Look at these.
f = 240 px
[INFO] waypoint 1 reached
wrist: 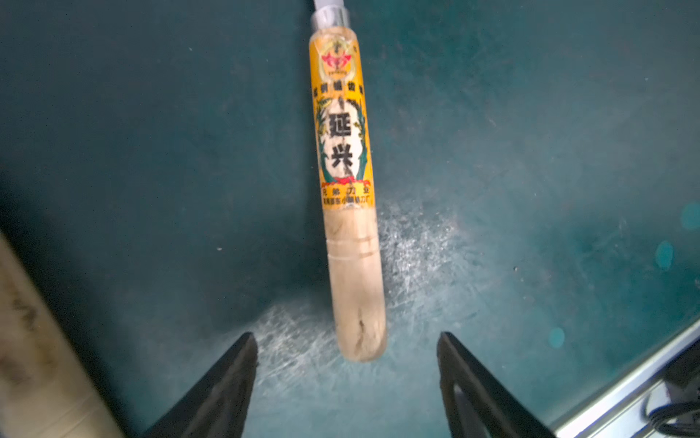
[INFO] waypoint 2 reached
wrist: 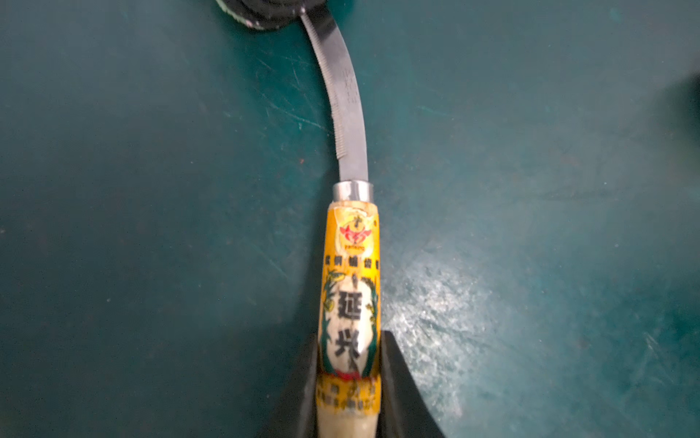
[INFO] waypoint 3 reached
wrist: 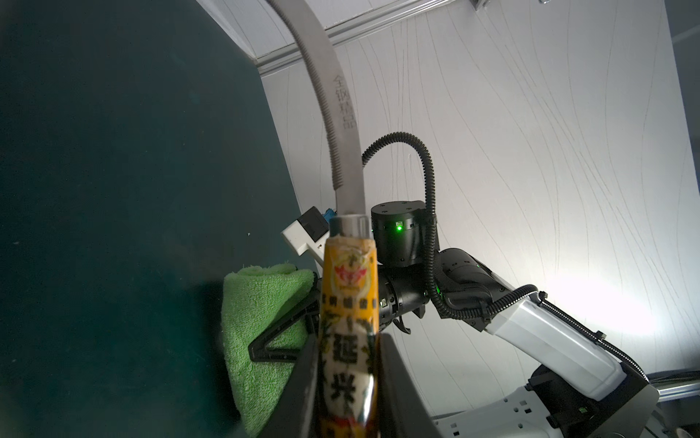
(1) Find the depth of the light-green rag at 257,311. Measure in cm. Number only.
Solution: 22.6
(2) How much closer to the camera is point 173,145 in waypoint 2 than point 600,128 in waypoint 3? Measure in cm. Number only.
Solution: 50.1
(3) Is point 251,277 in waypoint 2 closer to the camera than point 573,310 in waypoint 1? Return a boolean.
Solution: True
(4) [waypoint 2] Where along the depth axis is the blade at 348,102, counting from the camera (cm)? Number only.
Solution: 9.9
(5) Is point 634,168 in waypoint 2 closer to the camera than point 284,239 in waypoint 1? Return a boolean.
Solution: False
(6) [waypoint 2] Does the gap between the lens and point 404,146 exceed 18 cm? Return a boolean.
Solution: False
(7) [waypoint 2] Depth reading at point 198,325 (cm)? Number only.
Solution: 8.9
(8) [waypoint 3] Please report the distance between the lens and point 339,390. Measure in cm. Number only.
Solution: 6.4
